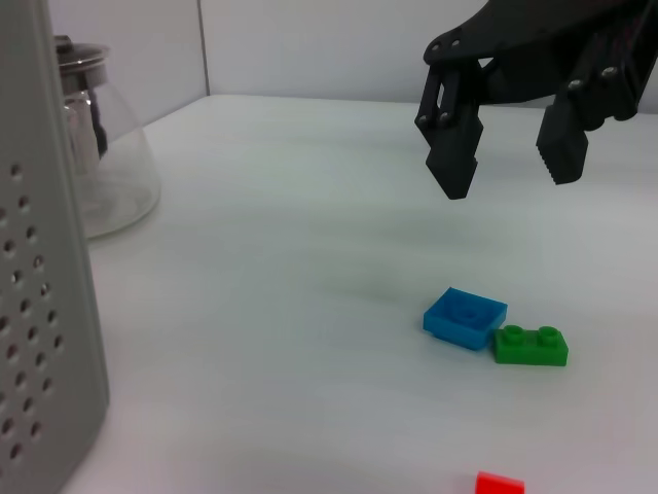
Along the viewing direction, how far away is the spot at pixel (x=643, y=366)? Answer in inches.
11.4
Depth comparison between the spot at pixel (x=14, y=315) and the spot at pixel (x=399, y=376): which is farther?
spot at pixel (x=399, y=376)
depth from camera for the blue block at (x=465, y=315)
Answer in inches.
12.3
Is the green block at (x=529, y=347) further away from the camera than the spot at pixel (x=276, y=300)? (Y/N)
N
